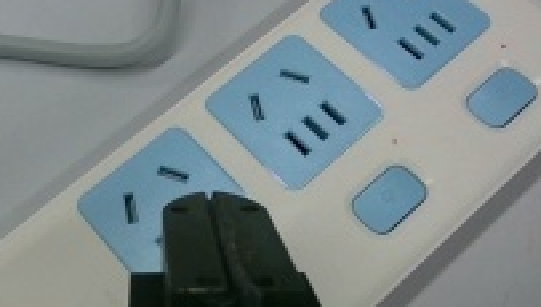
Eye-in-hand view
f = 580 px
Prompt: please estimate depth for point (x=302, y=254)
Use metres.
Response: 0.14

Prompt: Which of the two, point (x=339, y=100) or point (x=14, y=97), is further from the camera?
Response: point (x=14, y=97)

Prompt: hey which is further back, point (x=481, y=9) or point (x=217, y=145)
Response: point (x=481, y=9)

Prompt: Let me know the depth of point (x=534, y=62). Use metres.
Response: 0.17

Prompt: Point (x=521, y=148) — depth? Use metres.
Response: 0.16

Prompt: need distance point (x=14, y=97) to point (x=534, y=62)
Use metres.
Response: 0.15

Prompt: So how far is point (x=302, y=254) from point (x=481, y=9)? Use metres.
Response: 0.09

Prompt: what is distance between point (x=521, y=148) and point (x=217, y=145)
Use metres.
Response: 0.08

